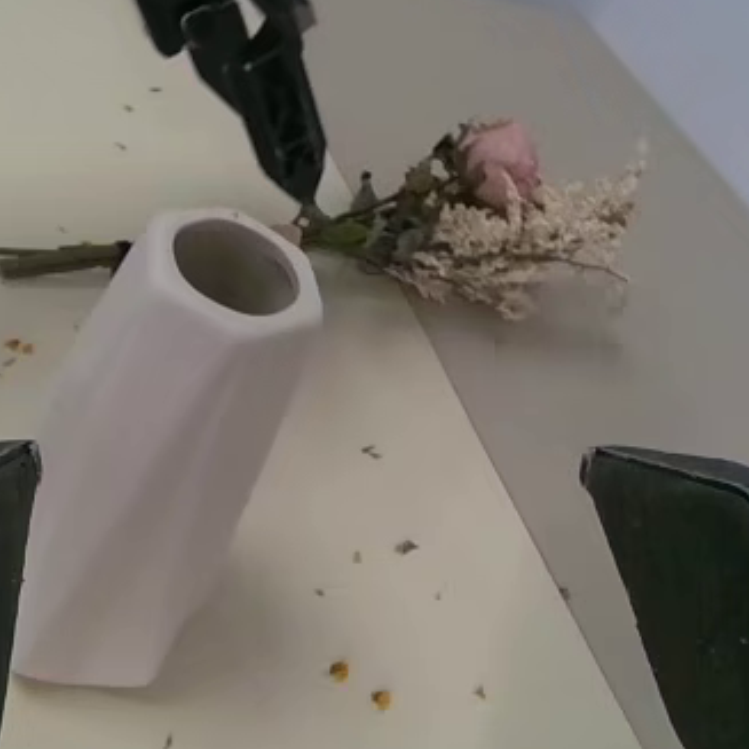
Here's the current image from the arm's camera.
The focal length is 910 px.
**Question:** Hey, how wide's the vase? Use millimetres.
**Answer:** approx. 55 millimetres

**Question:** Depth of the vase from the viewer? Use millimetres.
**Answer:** approx. 200 millimetres

